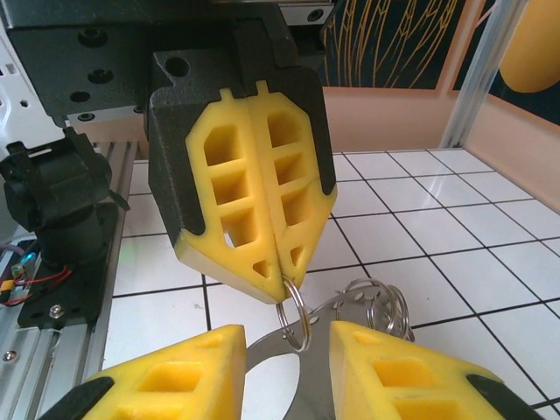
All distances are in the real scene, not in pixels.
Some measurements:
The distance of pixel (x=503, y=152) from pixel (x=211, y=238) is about 82.0 centimetres.
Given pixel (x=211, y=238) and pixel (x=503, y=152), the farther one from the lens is pixel (x=503, y=152).
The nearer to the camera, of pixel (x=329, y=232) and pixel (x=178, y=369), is pixel (x=178, y=369).
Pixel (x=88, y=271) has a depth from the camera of 38.6 centimetres.
